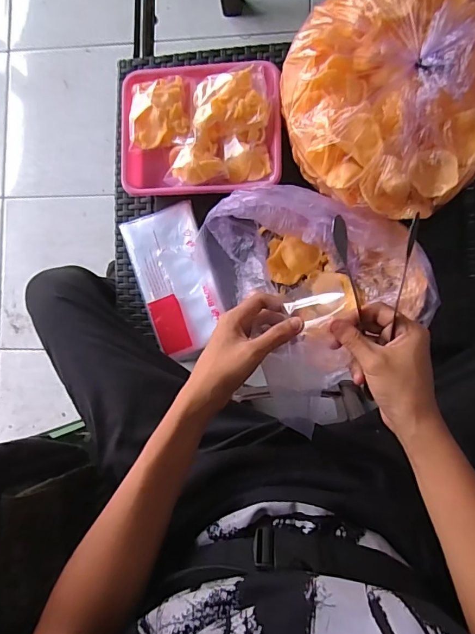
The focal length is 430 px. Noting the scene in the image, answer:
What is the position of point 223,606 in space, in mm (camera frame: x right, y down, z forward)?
(-10, 205, 302)

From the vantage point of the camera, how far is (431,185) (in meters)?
0.50

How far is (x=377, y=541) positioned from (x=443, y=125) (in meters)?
0.44

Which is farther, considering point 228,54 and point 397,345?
point 228,54

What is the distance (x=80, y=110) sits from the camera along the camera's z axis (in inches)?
43.73

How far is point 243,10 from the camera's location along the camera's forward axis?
3.620ft

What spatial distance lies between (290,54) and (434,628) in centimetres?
58.6

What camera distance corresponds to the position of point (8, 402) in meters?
1.11

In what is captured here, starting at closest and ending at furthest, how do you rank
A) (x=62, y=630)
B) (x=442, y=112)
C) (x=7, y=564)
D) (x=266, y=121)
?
(x=62, y=630)
(x=7, y=564)
(x=442, y=112)
(x=266, y=121)

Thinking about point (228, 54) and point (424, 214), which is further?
point (228, 54)

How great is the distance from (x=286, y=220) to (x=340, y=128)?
0.12 m

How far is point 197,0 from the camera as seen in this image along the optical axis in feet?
3.62

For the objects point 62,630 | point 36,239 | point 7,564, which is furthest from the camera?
point 36,239

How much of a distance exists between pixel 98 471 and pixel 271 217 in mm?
382

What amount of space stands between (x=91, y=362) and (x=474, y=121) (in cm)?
51.8

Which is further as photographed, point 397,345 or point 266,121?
point 266,121

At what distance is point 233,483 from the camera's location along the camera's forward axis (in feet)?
1.42

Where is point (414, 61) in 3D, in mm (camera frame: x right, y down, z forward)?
(199, -287, 488)

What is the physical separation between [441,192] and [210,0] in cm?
94.2

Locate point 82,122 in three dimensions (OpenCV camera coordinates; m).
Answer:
(-0.402, -0.504, 1.115)

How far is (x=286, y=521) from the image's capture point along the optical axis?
376 mm

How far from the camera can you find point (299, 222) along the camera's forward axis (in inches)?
22.49

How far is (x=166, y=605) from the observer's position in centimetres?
31.8
